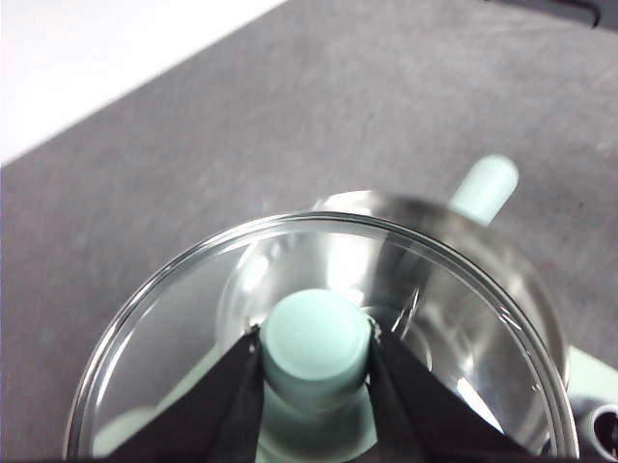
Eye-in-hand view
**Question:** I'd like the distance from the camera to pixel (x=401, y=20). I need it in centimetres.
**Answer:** 67 cm

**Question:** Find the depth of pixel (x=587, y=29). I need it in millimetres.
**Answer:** 644 mm

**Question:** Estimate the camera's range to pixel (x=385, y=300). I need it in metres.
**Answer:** 0.19 m

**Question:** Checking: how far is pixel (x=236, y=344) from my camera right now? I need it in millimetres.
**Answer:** 106 mm

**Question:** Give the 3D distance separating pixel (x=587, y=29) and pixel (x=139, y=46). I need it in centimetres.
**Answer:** 63 cm

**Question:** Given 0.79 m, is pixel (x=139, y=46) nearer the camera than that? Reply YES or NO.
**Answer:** YES

